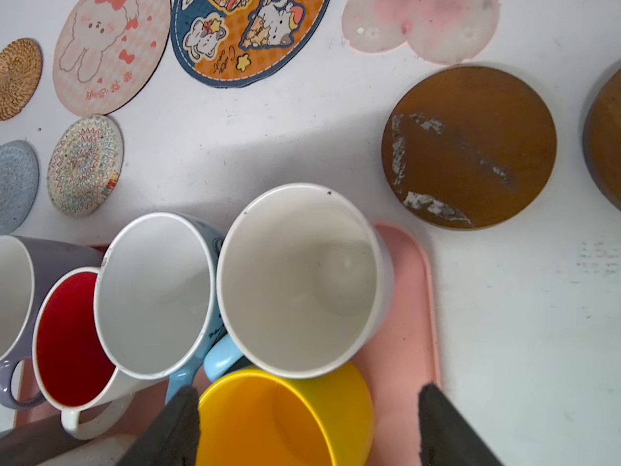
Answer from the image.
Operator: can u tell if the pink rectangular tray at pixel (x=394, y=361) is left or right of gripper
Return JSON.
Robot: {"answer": "right"}
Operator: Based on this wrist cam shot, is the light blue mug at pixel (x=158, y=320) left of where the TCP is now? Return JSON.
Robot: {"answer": true}
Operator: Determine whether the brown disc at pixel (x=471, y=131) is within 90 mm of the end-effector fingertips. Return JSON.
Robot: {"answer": false}
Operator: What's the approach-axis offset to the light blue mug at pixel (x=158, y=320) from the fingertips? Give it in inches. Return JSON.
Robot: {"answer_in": 4.1}
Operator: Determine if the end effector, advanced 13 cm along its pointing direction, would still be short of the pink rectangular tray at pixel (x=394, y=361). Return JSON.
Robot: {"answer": false}
